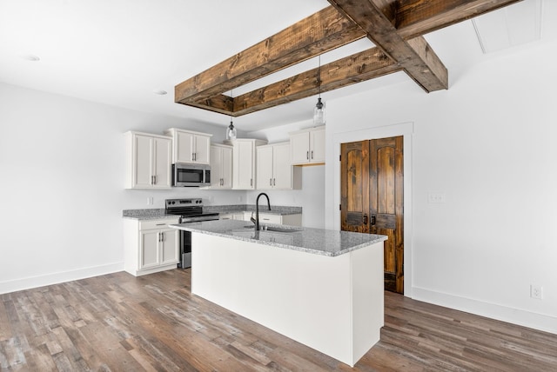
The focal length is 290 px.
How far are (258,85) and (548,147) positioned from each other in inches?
121

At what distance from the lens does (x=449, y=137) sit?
3.26m

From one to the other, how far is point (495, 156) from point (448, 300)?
1.63 metres

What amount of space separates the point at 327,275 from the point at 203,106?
8.98 feet

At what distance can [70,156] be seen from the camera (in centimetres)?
422

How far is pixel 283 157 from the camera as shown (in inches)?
219

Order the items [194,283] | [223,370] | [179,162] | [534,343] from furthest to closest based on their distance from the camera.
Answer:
[179,162]
[194,283]
[534,343]
[223,370]

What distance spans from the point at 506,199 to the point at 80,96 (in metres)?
5.47

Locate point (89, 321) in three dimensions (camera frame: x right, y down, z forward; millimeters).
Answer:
(-1859, 1329, 2871)

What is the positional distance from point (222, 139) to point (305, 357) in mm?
4863

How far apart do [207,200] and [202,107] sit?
247 cm

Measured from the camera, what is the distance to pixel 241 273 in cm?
293

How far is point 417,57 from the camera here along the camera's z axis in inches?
95.5

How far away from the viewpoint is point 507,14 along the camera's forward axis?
7.23 feet

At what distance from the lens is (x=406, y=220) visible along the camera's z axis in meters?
3.55

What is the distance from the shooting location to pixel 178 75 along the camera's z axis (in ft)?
11.1

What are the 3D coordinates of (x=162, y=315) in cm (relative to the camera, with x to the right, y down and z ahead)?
(-119, 133, 298)

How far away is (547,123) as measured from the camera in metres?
2.71

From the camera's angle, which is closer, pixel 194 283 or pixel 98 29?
pixel 98 29

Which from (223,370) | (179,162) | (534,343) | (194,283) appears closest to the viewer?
(223,370)

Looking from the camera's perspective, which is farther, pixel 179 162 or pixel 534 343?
pixel 179 162

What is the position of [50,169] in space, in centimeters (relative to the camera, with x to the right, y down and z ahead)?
(-317, -24, 405)

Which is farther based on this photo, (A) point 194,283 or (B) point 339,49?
(A) point 194,283
